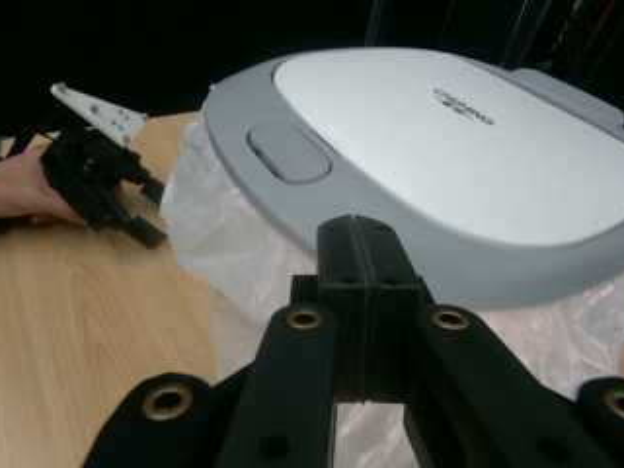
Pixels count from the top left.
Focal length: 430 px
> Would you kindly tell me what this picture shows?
The picture shows a black robotic gripper in front of a lidded bin lined with a plastic bag, with a hand and a second black device on the wooden table to the left.
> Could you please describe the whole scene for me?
A closed black gripper reaches toward a bin with a grey and white lid and a translucent plastic bag hanging out beneath the lid. The bin stands on a light wooden table against a dark background. On the left, a hand is beside another black gripper-like device with a white perforated plate attached.
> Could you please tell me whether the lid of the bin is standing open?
No, the lid is closed.
> Which lies at a shorter distance from the camera: the point at (104,272) or the grey push button at pixel (287,151)?
grey push button at pixel (287,151)
> Measure the point at (556,170) to the grey push button at pixel (287,151), straight line. (in inches) Just the number.
4.4
